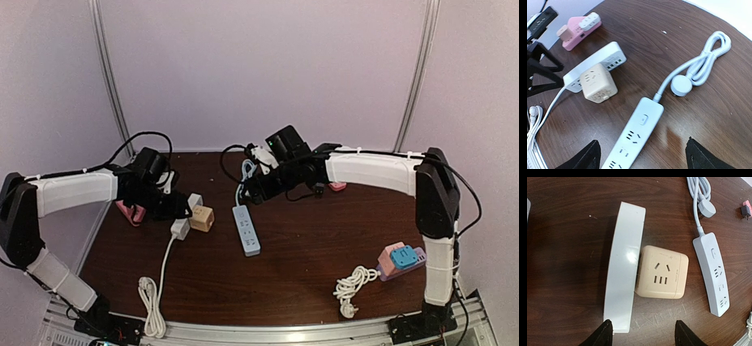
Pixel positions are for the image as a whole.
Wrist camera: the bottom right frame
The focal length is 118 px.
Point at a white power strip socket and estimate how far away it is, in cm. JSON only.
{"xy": [712, 275], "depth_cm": 18.9}
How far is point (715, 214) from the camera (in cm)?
23.6
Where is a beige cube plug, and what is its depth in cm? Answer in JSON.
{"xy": [662, 272], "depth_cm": 12.7}
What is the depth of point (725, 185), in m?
0.268
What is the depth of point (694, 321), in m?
0.211
